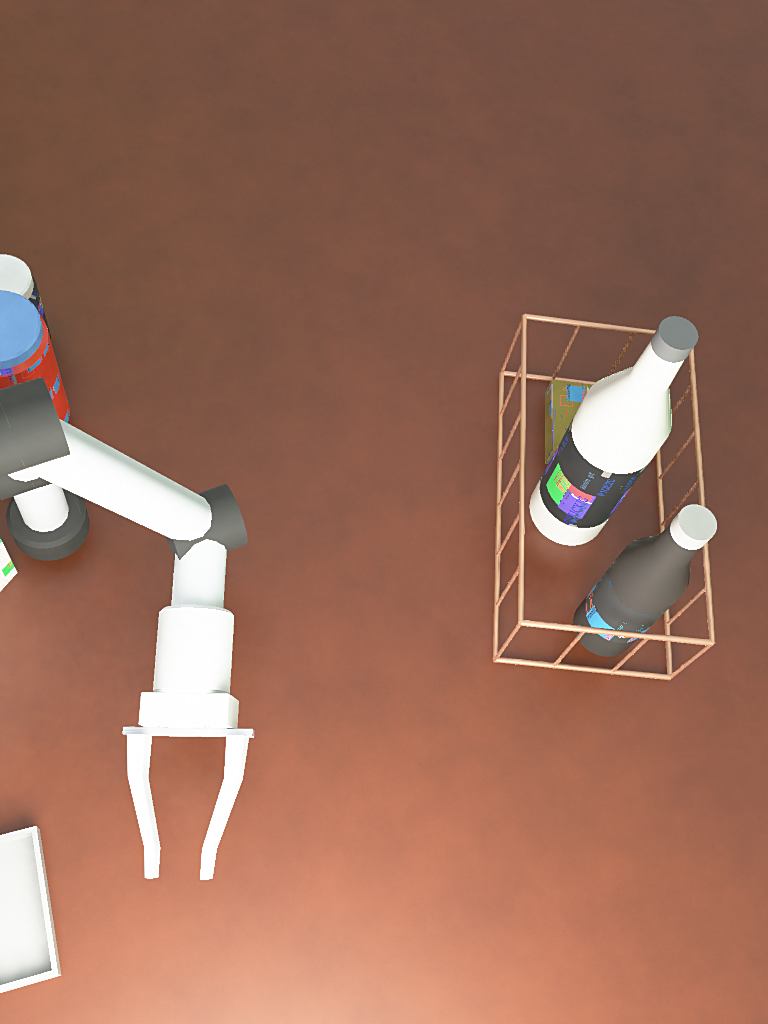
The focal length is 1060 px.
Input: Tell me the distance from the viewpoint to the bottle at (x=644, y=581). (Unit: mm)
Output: The camera is 855 mm from the bottle at (x=644, y=581).
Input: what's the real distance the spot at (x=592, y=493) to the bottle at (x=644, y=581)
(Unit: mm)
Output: roughly 113 mm
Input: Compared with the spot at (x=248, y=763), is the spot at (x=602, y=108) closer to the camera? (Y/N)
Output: N
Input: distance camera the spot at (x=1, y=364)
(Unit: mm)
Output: Somewhere near 881 mm.
